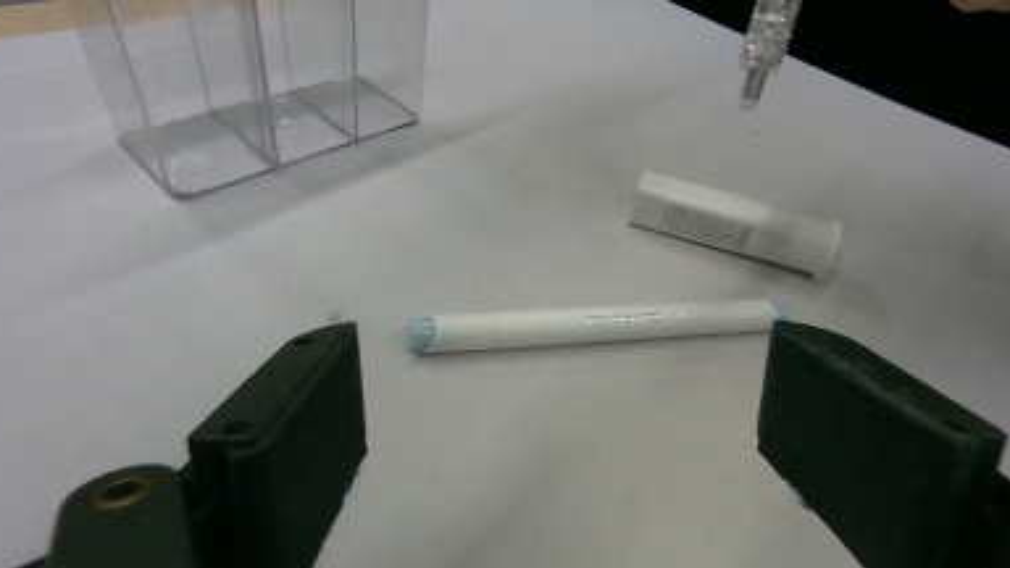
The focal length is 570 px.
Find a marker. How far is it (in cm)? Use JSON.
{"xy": [593, 324], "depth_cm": 20.4}
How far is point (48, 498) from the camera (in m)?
0.14
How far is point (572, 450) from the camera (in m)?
0.18
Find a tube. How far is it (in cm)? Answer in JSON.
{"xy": [732, 224], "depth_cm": 24.9}
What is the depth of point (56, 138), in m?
0.24
